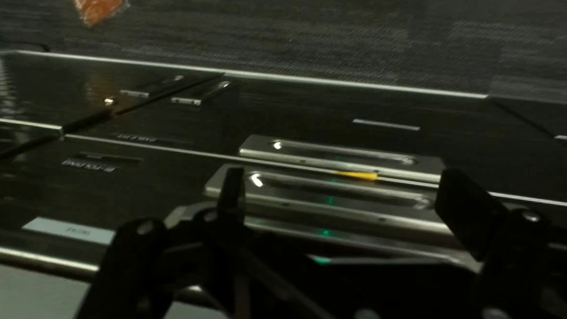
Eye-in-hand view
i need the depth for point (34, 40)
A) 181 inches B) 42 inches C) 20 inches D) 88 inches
B) 42 inches
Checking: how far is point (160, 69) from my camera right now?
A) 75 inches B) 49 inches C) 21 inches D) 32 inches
D) 32 inches
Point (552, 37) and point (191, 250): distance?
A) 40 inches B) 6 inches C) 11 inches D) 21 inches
A) 40 inches
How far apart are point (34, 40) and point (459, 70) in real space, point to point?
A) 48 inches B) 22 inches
A) 48 inches
